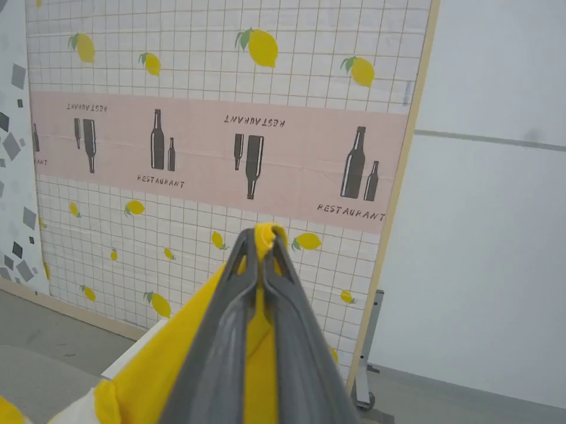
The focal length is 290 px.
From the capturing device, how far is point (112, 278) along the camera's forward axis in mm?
1019

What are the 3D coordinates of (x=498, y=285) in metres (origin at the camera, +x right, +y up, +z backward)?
(0.641, -0.220, -0.928)

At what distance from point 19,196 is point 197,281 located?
32.28 inches

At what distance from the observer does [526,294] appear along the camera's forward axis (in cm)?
91.8

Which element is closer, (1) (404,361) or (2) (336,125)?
(2) (336,125)

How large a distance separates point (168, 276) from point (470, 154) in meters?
0.996

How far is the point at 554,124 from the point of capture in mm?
811

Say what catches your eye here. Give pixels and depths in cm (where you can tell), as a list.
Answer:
- lemon-and-bottle patterned wall panel (226,147): 82.0 cm
- garment (270,231)

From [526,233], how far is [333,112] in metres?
0.654

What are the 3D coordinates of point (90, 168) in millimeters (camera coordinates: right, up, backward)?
(-659, 151, -926)

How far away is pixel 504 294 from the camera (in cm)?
93.1

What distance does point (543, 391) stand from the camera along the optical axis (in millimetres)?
972

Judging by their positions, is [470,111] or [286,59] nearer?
[286,59]

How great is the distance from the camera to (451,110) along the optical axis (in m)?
0.848

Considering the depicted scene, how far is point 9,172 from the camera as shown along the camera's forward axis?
1.008 meters

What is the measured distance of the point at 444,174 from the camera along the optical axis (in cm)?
88.9

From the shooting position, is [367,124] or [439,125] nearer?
[367,124]

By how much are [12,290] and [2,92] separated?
2.846ft
